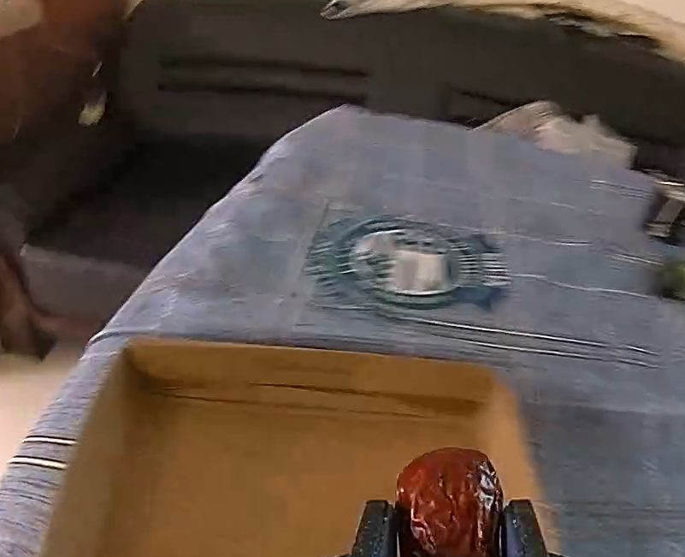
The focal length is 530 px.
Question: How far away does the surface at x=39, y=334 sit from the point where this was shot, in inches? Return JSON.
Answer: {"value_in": 49.8}

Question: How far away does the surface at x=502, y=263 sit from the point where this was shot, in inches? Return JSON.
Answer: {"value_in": 16.5}

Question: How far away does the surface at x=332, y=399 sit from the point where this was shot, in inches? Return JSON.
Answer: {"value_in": 10.7}

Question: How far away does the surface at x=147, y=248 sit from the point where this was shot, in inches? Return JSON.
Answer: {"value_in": 42.1}

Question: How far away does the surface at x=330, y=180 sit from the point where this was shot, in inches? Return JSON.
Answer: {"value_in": 20.0}

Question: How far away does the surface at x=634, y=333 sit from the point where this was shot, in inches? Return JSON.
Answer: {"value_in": 14.1}

